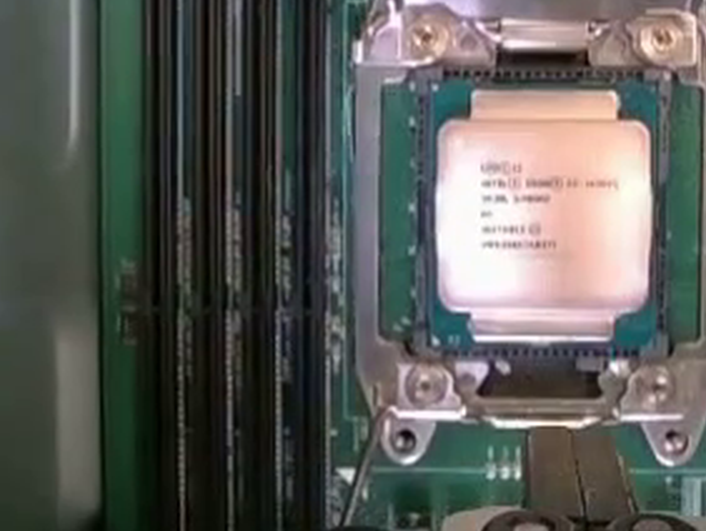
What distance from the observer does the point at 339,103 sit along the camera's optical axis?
0.202 meters

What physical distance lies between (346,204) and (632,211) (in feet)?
0.189

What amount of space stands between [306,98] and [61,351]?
0.070 metres

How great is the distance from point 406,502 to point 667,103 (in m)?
0.098

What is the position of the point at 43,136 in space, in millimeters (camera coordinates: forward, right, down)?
(193, -57, -25)

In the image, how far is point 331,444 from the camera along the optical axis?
210 millimetres

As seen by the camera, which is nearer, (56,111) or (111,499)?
(56,111)

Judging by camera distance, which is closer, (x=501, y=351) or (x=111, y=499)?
(x=501, y=351)

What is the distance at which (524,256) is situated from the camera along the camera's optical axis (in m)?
0.193

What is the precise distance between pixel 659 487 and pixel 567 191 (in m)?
0.065

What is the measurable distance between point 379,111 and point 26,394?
0.279ft

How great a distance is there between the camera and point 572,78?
0.618 feet

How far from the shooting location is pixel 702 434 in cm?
19.9

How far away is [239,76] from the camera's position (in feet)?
0.662

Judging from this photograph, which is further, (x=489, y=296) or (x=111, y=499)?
(x=111, y=499)

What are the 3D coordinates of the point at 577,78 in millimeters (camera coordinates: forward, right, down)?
(188, 44, -37)

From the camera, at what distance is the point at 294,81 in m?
0.201

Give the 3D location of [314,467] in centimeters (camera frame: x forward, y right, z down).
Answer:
(21.1, -0.7, 4.1)

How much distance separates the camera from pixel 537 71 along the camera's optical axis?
0.621ft

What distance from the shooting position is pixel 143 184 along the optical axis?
0.209 metres

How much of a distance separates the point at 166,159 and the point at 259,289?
3.2 centimetres
